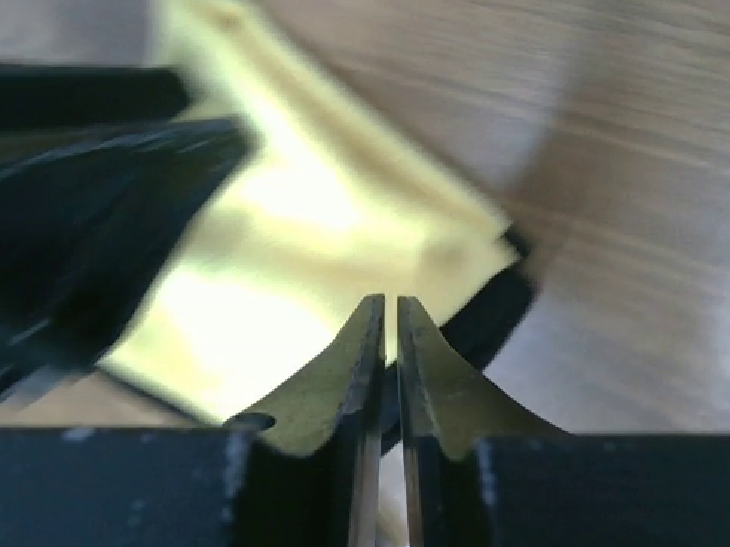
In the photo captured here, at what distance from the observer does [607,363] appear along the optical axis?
186 millimetres

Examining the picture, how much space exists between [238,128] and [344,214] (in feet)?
0.160

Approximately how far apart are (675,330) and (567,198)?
0.053 metres

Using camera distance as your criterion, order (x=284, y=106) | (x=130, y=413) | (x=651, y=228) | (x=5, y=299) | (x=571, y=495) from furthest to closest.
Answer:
(x=130, y=413), (x=284, y=106), (x=651, y=228), (x=5, y=299), (x=571, y=495)

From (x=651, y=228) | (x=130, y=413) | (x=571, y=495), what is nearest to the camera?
(x=571, y=495)

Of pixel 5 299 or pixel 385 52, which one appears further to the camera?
pixel 385 52

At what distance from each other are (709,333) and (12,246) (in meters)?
0.196

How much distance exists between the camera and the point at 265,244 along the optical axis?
224 mm

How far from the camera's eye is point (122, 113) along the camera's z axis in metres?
0.201

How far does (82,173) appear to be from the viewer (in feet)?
0.513

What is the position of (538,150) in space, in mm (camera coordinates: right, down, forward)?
(55, -39, 181)

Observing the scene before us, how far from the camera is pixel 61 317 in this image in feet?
0.524

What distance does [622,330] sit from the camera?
0.182 metres

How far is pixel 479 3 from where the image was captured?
179mm

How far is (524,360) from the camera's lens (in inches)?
7.83

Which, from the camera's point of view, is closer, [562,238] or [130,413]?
[562,238]

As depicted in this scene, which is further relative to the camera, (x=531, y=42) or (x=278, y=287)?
(x=278, y=287)

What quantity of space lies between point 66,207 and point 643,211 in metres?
0.164

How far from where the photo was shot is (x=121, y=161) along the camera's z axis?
0.165m

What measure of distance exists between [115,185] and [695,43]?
16.7cm

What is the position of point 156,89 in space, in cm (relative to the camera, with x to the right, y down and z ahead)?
(-7.6, -6.8, 21.6)

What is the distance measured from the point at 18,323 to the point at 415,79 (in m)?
0.138

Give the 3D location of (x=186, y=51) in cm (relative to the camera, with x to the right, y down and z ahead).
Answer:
(-6.7, -8.5, 22.2)
